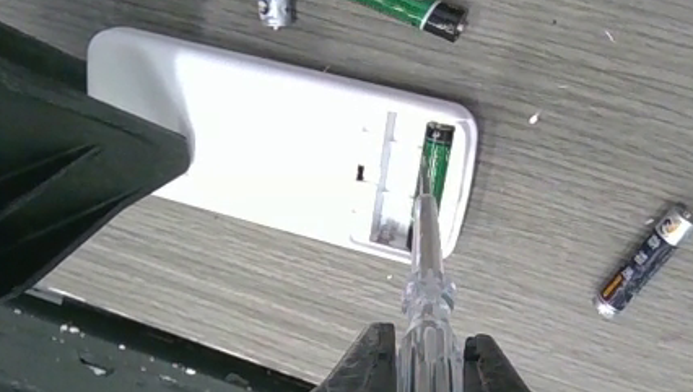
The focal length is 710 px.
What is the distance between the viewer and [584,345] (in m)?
0.24

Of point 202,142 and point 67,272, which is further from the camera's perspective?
point 67,272

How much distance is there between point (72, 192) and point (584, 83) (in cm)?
15.3

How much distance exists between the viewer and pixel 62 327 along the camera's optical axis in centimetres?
32.3

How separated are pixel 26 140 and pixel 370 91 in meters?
0.10

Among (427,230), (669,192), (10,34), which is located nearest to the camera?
(427,230)

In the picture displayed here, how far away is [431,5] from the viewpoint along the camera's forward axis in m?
0.21

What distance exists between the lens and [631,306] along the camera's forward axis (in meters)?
0.23

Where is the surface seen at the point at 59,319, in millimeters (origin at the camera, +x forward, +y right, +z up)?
(324, -125, -55)

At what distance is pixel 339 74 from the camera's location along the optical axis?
0.24 m

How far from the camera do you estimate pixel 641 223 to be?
0.22m

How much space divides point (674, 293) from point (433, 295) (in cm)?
11.0

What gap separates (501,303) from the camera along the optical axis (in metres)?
0.24

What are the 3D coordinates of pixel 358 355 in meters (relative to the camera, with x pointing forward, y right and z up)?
(0.127, 0.003, -0.029)

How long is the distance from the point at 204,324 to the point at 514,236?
0.14 m

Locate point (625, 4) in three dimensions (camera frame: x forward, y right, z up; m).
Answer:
(0.200, 0.081, 0.055)

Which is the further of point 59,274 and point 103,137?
point 59,274

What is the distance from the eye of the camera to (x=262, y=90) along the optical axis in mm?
233

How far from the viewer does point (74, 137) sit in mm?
206

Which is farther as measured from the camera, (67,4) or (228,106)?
(67,4)

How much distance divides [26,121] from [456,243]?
0.13 metres

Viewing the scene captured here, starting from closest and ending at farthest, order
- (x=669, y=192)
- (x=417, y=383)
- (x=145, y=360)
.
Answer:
(x=417, y=383)
(x=669, y=192)
(x=145, y=360)
